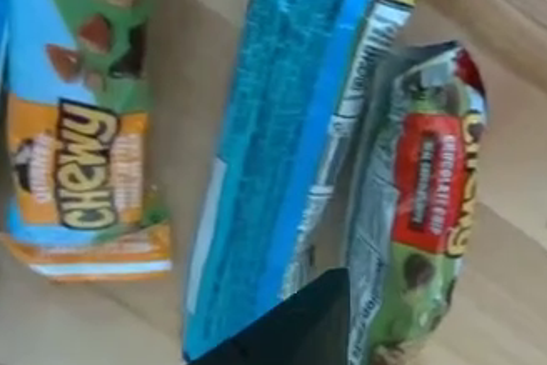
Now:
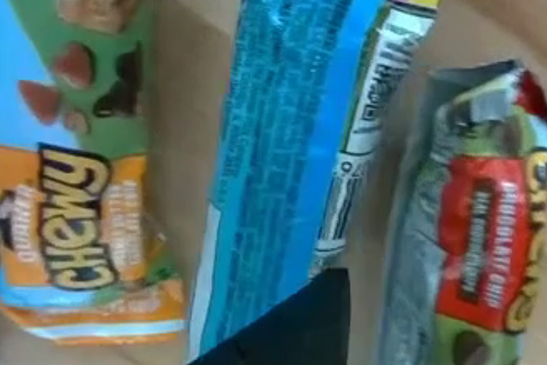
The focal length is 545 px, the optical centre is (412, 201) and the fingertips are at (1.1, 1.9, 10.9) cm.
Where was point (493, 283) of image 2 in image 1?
[436, 214]
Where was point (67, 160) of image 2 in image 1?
[84, 114]
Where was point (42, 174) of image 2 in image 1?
[60, 125]
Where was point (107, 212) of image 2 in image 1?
[114, 160]
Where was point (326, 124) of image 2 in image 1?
[323, 91]
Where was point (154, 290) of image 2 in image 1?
[145, 233]
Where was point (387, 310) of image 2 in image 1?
[350, 248]
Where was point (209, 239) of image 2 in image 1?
[214, 187]
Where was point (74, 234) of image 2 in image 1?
[85, 178]
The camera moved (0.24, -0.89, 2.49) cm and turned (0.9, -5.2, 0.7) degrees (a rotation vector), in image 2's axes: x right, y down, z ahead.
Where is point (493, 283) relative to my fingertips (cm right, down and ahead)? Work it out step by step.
In image 1: (436, 214)
Lens distortion: small
Without the rotation = (436, 214) rotated by (-0.9, 5.2, -0.7) degrees = (486, 222)
Shift in y = 222 - 283 = -61 px
Pixels from centre = 222 - 201 = 21 px
Depth = (focal length * move down - pixels from centre * move ahead) / shift = (545 * (-0.89) - 21 * 2.49) / (-61) = (-485.05 - 52.29) / (-61) = -537.34 / (-61) = 8.8 cm
Right of the camera = (x - centre x) * depth / focal length = (493 - 412) * 8.8 / 545 = 1.3 cm
Down from the camera = (y - centre y) * depth / focal length = (283 - 201) * 8.8 / 545 = 1.3 cm
From the fingertips = (right, down, depth) - fingertips = (1.3, 1.3, 8.8) - (1.1, 1.9, 10.9) = (0.2, -0.6, -2.1) cm
Is that point where the fingertips would close? maybe
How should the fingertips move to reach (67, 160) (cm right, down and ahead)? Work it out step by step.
In image 1: (84, 114)
Lens distortion: small
Without the rotation = (84, 114) rotated by (-0.9, 5.2, -0.7) degrees = (148, 130)
Shift in x = 148 - 67 = 81 px
Pixels from centre = 148 - 412 = -264 px
Depth = (focal length * move right - pixels from centre * move ahead) / shift = (545 * 0.24 - (-264) * 2.49) / 81 = (130.8 - (-657.36)) / 81 = 788.16 / 81 = 9.7 cm
Right of the camera = (x - centre x) * depth / focal length = (67 - 412) * 9.7 / 545 = -6.1 cm
Down from the camera = (y - centre y) * depth / focal length = (160 - 201) * 9.7 / 545 = -0.7 cm
From the fingertips = (right, down, depth) - fingertips = (-6.1, -0.7, 9.7) - (1.1, 1.9, 10.9) = (-7.2, -2.6, -1.2) cm
Is that point where the fingertips would close? no
